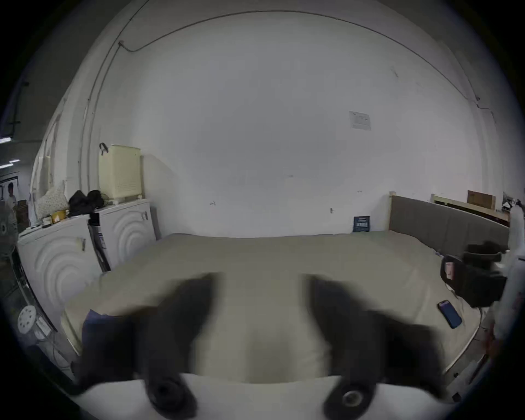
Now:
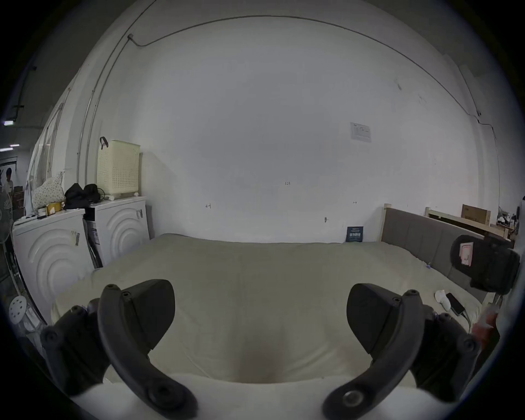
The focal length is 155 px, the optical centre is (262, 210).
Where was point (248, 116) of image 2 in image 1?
[247, 111]
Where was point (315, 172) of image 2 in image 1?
[318, 163]
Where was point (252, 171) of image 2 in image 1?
[254, 166]
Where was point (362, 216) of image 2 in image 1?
[368, 205]
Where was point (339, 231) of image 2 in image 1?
[346, 221]
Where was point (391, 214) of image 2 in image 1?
[397, 202]
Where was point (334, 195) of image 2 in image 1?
[338, 185]
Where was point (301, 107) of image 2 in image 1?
[299, 98]
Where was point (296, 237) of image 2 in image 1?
[302, 230]
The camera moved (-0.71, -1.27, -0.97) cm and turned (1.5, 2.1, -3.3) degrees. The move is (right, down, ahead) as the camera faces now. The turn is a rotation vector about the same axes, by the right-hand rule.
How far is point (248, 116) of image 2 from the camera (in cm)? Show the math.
Match in image 1: (247, 111)
Lens distortion: too large to triangulate
Estimated depth ≈ 111.3 cm
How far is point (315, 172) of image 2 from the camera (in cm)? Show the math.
Match in image 1: (318, 163)
Lens distortion: small
With the camera's turn undone = (318, 163) rotated by (-1.5, -2.1, 3.3) degrees = (314, 171)
Parallax in x = 314 - 315 = -1 px, too small to triangulate
Estimated depth ≈ 117.8 cm
